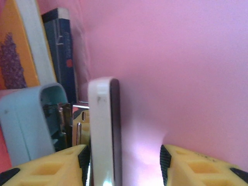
[request] Which is in closer range of the fingertips, the stapler at (101, 128) or the navy book at (62, 46)?
1: the navy book 2: the stapler
[reply] 2
[request] Let me know the depth of the yellow book at (15, 46).
1: 13.8 cm 2: 50.2 cm 3: 26.3 cm
[reply] 1
[request] What planar nudge makes the fingers point straight at the yellow book at (15, 46)?
1: right: 9.9 cm and down: 5.2 cm 2: left: 9.9 cm and down: 5.2 cm 3: left: 9.9 cm and up: 5.2 cm 4: right: 9.9 cm and up: 5.2 cm
[reply] 3
